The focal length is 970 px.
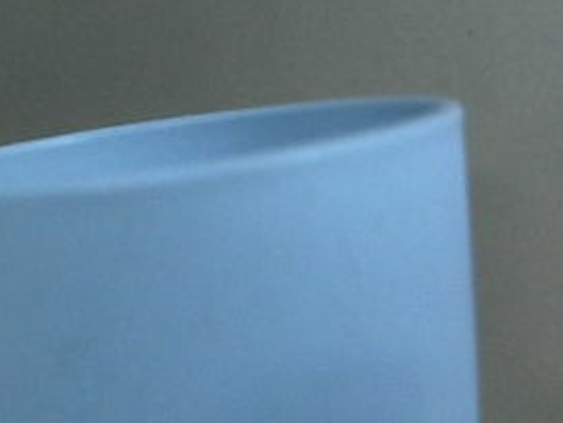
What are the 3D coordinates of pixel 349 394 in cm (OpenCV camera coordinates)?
(1.0, 2.8, 15.2)

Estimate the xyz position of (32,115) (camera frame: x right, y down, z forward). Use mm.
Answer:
(-46, -18, 174)

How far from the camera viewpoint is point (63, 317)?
0.454ft

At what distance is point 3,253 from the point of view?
140 mm

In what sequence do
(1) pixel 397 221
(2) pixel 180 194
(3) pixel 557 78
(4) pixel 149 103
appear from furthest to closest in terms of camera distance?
(3) pixel 557 78
(4) pixel 149 103
(1) pixel 397 221
(2) pixel 180 194

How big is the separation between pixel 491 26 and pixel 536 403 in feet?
0.24

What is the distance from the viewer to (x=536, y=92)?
0.20m

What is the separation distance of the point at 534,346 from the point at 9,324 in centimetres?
10.8

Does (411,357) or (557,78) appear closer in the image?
(411,357)

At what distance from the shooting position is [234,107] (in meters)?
0.18

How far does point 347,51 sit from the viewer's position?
18.9 centimetres

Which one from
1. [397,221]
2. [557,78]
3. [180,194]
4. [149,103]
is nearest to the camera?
[180,194]

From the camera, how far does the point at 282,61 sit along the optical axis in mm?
186

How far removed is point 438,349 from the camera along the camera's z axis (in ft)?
0.55

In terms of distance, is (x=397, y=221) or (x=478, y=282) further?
(x=478, y=282)

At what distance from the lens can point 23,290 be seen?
13.9 cm

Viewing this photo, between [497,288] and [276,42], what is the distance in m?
0.07

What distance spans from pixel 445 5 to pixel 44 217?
0.10 meters

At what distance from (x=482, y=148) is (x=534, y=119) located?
0.01 metres

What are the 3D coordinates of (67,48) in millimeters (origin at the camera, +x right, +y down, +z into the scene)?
(-39, -30, 175)

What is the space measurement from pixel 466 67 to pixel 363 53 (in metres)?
0.02

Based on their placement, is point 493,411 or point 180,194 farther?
point 493,411

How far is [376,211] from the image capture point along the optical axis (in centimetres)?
15.5
